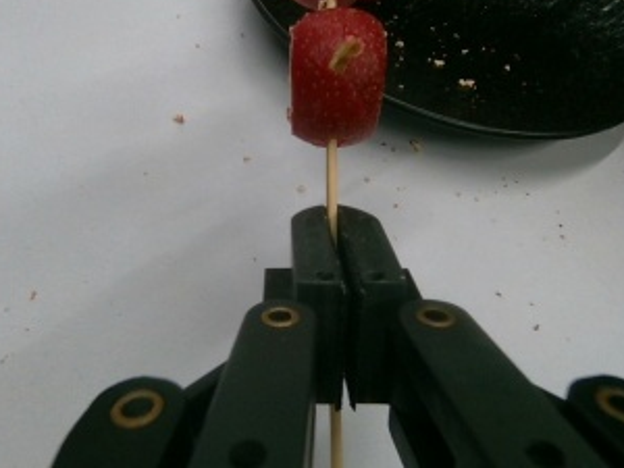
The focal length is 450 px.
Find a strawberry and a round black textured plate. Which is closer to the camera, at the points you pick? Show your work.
Strawberry: at (338, 36), depth ~ 8.2 cm
Round black textured plate: at (523, 57), depth ~ 22.2 cm
Comparison: 8.2 < 22.2
Closer: strawberry
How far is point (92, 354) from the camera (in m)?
0.125
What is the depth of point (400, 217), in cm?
16.7
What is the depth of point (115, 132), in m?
0.170
